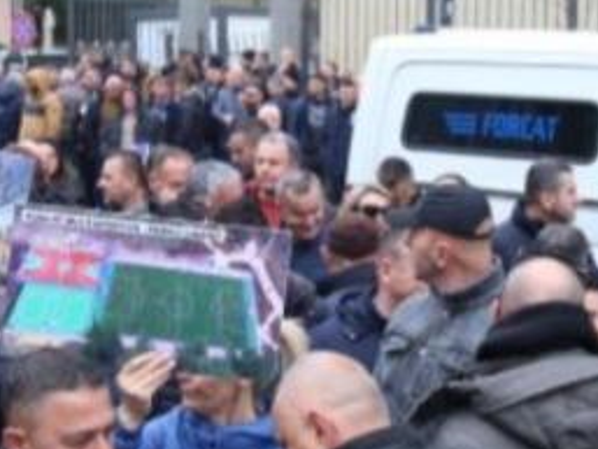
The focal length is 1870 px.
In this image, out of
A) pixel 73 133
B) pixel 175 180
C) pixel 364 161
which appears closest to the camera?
pixel 175 180

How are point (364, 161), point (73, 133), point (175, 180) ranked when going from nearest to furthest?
point (175, 180) → point (364, 161) → point (73, 133)

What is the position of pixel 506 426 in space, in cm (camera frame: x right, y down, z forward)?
(47, 46, 425)

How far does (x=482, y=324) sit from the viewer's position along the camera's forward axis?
5.56 metres

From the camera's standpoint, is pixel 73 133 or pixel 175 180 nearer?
pixel 175 180

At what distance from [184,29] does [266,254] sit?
2107 cm

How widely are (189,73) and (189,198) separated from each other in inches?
452

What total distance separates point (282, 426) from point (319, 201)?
14.1ft

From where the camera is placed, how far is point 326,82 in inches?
768

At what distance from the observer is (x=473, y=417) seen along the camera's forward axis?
14.1 feet

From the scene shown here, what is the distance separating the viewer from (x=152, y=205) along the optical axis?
907 cm

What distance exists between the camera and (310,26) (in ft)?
75.2

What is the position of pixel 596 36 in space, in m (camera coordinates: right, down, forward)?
(1.77, -1.12, 11.09)

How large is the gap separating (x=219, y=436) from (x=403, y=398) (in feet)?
4.53

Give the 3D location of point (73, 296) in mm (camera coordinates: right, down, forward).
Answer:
(-537, 173, 4499)

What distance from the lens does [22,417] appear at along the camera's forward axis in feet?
11.9

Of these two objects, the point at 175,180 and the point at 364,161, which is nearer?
the point at 175,180

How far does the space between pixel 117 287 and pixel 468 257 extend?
1535 millimetres

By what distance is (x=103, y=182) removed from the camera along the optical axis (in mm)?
8935

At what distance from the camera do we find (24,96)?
19.0m

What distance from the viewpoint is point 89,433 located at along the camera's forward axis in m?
3.63

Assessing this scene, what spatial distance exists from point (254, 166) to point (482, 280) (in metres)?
4.38
